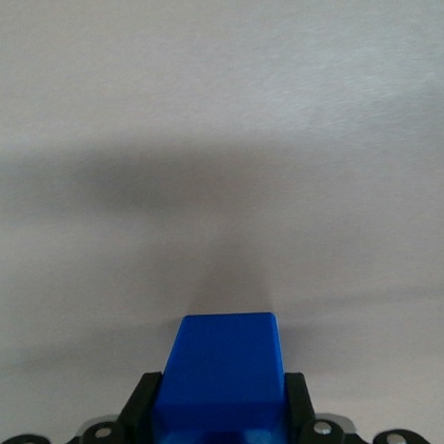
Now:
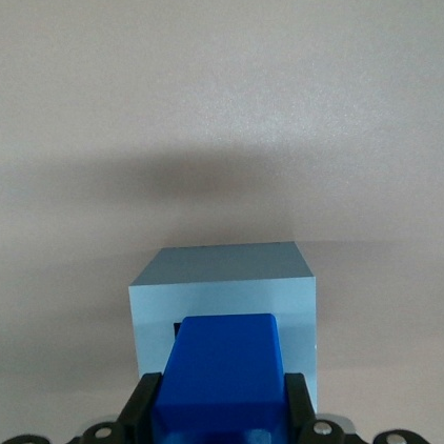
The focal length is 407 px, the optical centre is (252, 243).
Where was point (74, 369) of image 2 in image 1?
[383, 270]
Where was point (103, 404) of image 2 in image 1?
[418, 322]
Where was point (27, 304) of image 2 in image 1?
[328, 165]
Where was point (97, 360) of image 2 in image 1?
[420, 254]
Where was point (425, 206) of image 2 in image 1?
out of view
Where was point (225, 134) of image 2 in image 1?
out of view
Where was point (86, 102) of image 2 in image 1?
out of view
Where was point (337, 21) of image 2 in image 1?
out of view
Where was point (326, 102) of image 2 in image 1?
out of view
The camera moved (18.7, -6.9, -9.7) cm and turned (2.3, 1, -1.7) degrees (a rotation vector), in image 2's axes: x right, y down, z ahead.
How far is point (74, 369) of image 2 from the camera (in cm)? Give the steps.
Match in image 1: (383, 270)
Lens distortion: small
Corrected for the turn = (383, 270) rotated by (-2.3, -1, 1.7) degrees = (375, 290)
Parallax in x = 375 - 74 = 301 px
Pixels from centre = 375 - 252 = 123 px
Depth = (focal length * move right - pixels from centre * move ahead) / parallax = (407 * 18.7 - 123 * (-9.7)) / 301 = (7610.9 - (-1193.1)) / 301 = 8804 / 301 = 29.2 cm
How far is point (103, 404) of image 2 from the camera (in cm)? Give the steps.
Match in image 1: (418, 322)
Lens distortion: small
Corrected for the turn = (418, 322) rotated by (-2.3, -1, 1.7) degrees = (409, 343)
Parallax in x = 409 - 103 = 306 px
Pixels from centre = 409 - 252 = 157 px
Depth = (focal length * move right - pixels from centre * move ahead) / parallax = (407 * 18.7 - 157 * (-9.7)) / 306 = (7610.9 - (-1522.9)) / 306 = 9133.8 / 306 = 29.8 cm
